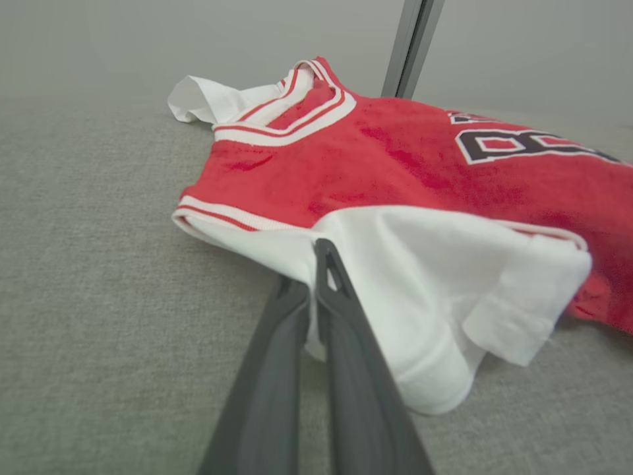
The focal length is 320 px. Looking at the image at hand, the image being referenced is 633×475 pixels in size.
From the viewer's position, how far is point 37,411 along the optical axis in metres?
0.100

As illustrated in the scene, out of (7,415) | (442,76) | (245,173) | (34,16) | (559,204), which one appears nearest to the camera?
(7,415)

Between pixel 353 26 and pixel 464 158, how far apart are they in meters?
0.456

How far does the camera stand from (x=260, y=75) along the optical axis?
53.6 centimetres

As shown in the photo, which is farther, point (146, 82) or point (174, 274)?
point (146, 82)

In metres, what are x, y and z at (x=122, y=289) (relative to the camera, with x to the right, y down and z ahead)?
(-0.079, 0.021, 0.132)

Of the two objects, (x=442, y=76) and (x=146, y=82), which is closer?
(x=146, y=82)

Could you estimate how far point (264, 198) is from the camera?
0.156 meters

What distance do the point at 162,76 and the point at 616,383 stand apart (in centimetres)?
63.3

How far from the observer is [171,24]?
1.538ft

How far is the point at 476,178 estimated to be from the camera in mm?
148

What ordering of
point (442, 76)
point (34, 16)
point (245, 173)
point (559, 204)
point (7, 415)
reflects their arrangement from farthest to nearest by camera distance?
1. point (442, 76)
2. point (34, 16)
3. point (245, 173)
4. point (559, 204)
5. point (7, 415)

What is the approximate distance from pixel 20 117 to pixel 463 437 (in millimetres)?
335

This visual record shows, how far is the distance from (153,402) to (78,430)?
0.022 metres

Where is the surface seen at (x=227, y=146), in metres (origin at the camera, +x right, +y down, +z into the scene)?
(-0.051, -0.052, 0.184)

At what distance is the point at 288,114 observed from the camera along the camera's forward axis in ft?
0.702

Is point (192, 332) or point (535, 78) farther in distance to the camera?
point (535, 78)

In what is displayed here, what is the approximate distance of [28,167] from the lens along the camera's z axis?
7.18 inches

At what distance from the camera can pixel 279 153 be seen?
185mm

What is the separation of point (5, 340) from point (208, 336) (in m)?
0.072

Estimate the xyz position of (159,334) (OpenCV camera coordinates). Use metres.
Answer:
(-0.058, 0.036, 0.120)

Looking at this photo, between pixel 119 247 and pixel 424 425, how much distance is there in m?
0.144

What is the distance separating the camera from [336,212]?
0.389 ft
